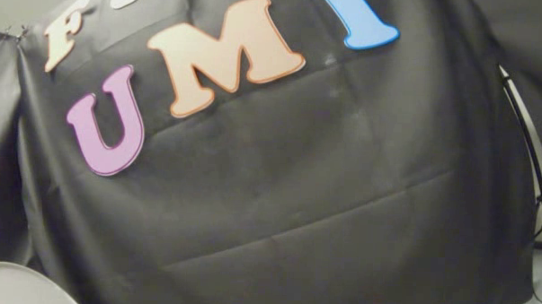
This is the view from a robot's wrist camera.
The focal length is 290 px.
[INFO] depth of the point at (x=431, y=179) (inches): 22
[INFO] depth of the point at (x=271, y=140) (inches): 25
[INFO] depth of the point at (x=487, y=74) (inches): 24
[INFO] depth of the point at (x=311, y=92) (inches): 25
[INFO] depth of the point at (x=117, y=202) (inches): 26
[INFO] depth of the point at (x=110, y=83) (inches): 28
